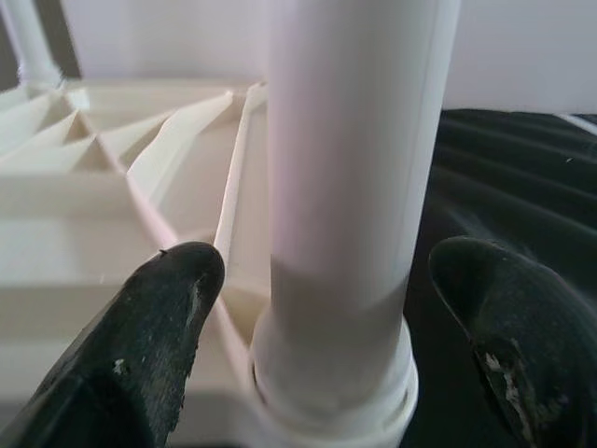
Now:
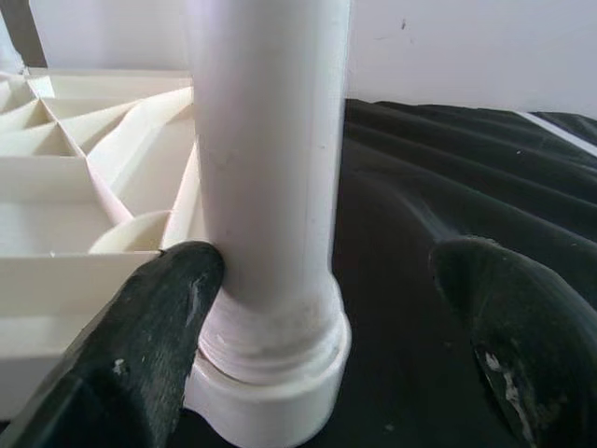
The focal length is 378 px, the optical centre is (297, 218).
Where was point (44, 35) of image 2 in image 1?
[79, 47]
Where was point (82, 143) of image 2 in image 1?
[120, 157]
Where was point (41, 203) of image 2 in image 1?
[82, 220]
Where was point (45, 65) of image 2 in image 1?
[80, 77]
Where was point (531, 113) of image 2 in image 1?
[574, 115]
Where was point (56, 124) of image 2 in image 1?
[94, 138]
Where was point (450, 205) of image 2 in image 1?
[501, 220]
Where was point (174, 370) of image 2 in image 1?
on the gripper
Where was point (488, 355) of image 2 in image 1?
on the gripper
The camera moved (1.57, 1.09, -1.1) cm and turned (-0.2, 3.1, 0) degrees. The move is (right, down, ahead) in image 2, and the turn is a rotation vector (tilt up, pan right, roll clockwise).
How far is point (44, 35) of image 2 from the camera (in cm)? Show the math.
Match in image 1: (79, 47)
Lens distortion: small
With the camera's turn undone = (79, 47) rotated by (0.2, -3.1, 0) degrees = (50, 40)
Shift in x = 50 - 44 = 6 px, too small to triangulate
Depth ≈ 50.2 cm
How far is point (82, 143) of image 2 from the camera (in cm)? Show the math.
Match in image 1: (120, 157)
Lens distortion: small
With the camera's turn undone = (120, 157) rotated by (0.2, -3.1, 0) degrees = (94, 154)
Shift in x = 94 - 82 = 12 px
Pixels from centre = 94 - 297 = -203 px
Depth = (focal length * move right - pixels from centre * move ahead) / shift = (378 * 1.57 - (-203) * (-1.1)) / 12 = (593.46 - 223.3) / 12 = 370.16 / 12 = 30.8 cm
